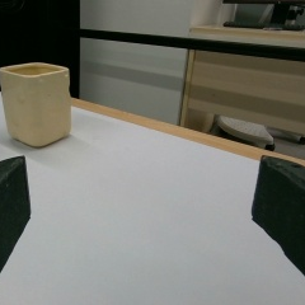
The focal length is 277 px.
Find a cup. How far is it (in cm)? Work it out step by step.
Pixel: (36, 102)
Endpoints: (4, 107), (71, 101)
Span in the image = sqrt((71 - 4)^2 + (107 - 101)^2) = 67 px
Real span ≈ 9.9 cm
Distance = focal length * real span / span in the image = 277 * 9.9 / 67 = 40.9 cm
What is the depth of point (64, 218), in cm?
28.2
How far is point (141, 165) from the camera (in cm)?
38.4
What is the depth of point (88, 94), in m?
1.920
